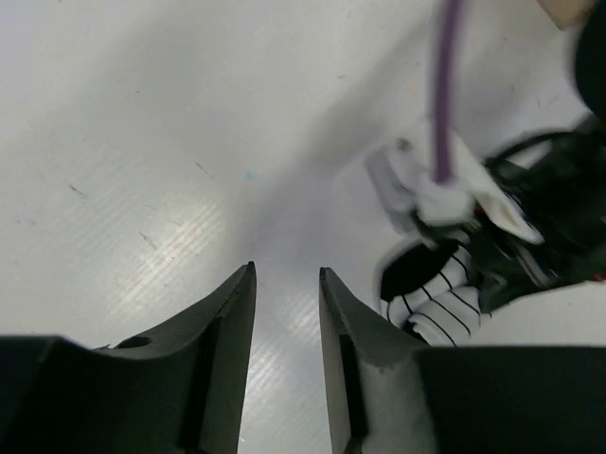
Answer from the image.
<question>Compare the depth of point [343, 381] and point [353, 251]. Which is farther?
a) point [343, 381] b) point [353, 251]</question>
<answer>b)</answer>
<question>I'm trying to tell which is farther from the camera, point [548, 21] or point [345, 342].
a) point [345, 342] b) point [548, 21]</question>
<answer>b)</answer>
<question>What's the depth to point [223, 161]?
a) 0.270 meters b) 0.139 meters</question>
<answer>a)</answer>
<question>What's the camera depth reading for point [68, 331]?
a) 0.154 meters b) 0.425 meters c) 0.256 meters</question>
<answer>c)</answer>
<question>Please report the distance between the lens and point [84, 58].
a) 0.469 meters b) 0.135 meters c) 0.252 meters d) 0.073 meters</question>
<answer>c)</answer>
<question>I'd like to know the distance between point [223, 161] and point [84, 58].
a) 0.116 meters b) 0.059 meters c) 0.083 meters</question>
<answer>a)</answer>
